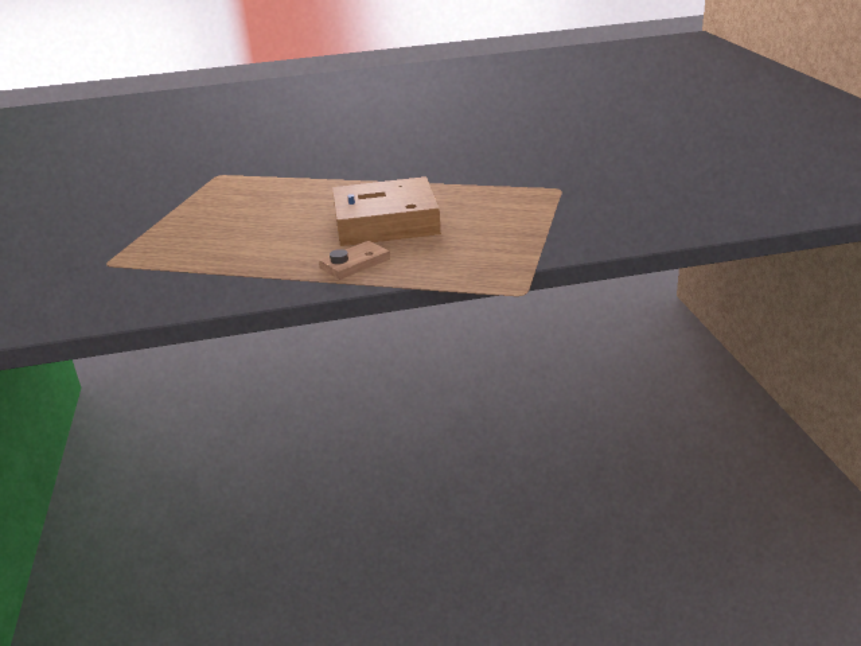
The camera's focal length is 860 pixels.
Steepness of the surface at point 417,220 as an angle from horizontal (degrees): 90
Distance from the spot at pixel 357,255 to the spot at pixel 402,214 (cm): 9.6
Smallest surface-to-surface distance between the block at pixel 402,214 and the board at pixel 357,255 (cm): 1.8
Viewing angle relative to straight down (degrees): 59
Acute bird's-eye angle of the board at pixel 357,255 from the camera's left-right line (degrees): 39
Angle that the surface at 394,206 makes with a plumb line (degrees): 89
